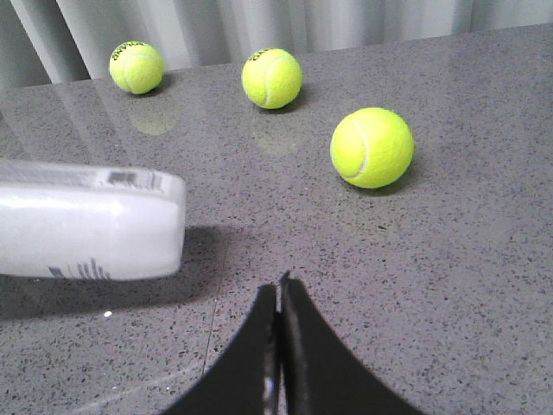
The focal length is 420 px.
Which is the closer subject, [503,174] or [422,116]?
[503,174]

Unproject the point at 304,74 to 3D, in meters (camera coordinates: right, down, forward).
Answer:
(0.040, -0.160, 0.558)

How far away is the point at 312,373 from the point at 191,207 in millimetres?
323

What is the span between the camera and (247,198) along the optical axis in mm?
383

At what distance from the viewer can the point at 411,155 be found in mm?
350

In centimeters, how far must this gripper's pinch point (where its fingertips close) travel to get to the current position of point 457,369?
17.3

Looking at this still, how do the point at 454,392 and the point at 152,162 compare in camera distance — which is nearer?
the point at 454,392

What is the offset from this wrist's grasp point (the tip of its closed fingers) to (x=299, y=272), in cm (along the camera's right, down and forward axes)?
(1.6, 2.3, 19.2)

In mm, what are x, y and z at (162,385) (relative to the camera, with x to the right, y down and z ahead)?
(-67, 113, 259)

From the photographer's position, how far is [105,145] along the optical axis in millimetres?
492

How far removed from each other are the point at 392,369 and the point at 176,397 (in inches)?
5.00

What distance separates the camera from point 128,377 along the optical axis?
0.875ft

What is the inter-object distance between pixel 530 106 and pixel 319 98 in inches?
8.60

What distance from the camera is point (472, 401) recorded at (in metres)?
0.228

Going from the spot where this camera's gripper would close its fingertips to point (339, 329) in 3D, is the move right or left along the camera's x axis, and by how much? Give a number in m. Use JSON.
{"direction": "right", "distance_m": 0.038}

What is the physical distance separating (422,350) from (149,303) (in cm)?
18.6

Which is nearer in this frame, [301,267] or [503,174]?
[301,267]

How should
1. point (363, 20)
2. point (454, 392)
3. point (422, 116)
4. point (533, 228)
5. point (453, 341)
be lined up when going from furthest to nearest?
point (363, 20)
point (422, 116)
point (533, 228)
point (453, 341)
point (454, 392)

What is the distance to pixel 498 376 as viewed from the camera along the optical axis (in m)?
0.235

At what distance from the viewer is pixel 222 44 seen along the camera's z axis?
0.636 meters

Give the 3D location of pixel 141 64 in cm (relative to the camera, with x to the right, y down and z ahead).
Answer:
(-16.8, -16.8, 54.2)

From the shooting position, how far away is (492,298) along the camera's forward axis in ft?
0.892

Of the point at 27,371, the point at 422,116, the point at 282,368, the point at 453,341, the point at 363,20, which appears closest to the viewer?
the point at 282,368

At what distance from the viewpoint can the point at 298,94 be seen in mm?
521

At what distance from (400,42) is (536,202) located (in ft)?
1.117

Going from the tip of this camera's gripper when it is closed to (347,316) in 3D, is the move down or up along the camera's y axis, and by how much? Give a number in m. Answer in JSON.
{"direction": "down", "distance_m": 0.045}

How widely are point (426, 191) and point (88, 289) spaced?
28.0cm
